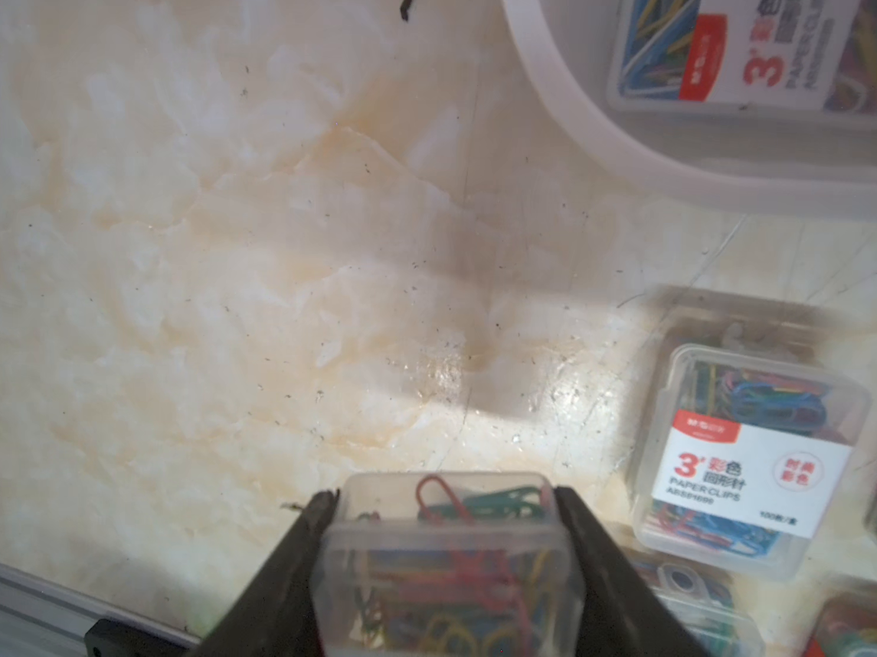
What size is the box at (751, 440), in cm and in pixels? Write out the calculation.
Real size ≈ 7.1 cm
Endpoints: (717, 565), (774, 360)
Apparent size = √((774 - 717)² + (565 - 360)²) = 213 px
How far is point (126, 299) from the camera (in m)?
0.197
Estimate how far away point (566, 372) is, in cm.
15.6
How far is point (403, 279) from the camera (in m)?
0.162
